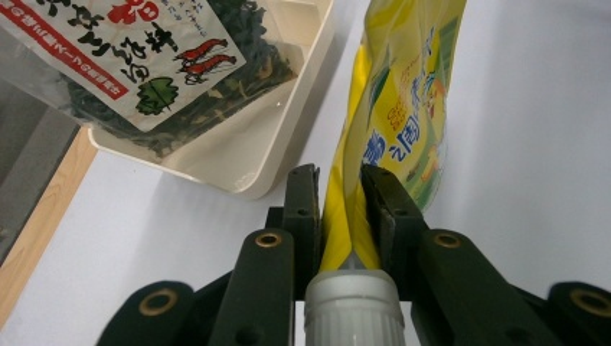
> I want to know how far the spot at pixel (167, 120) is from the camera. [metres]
Depth: 0.249 metres.
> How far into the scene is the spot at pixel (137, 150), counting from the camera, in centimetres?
It's 26.8 centimetres away.
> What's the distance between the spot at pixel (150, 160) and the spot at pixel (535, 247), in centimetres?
I'd say 32.9 centimetres.
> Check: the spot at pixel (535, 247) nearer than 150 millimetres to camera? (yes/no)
no
